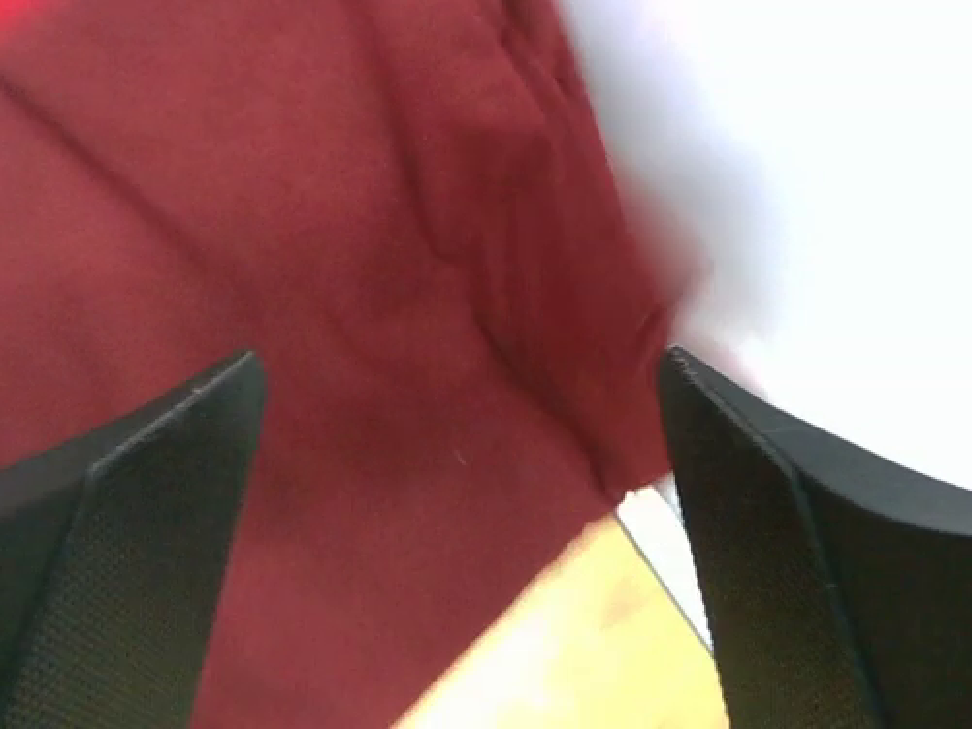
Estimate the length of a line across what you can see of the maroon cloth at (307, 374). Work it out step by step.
Real size ≈ 23.7 cm
Opposite edges: (31, 5), (492, 621)
Size in pixels = √((492 − 31)² + (621 − 5)²) = 769 px
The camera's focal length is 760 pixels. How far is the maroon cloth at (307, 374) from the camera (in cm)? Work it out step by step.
Depth = focal length × real size ÷ size in pixels = 760 × 23.7 ÷ 769 = 23.4 cm
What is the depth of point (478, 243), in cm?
25.9
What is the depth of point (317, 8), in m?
0.247
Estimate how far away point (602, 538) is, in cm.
28.0
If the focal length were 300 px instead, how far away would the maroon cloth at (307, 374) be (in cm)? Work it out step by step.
Depth = focal length × real size ÷ size in pixels = 300 × 23.7 ÷ 769 = 9.2 cm
